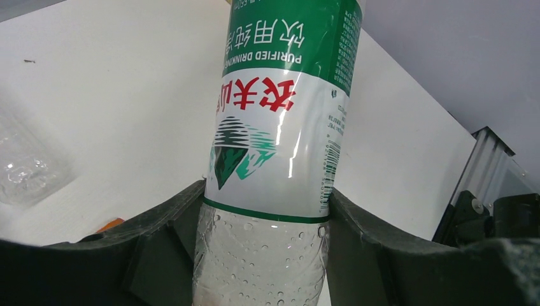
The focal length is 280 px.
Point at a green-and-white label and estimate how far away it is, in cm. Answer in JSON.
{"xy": [291, 47], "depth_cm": 10.4}
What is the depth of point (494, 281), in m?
0.032
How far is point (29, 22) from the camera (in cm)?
38.9
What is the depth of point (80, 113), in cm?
36.7
